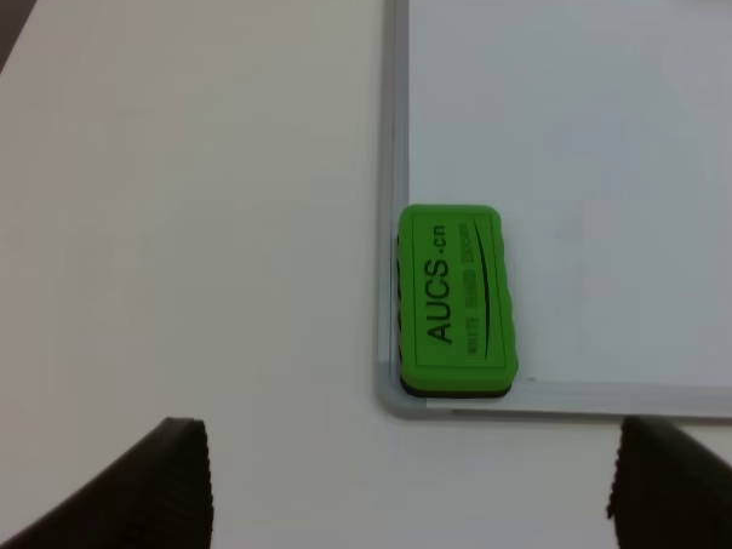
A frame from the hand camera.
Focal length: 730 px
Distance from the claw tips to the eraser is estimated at 249 mm.
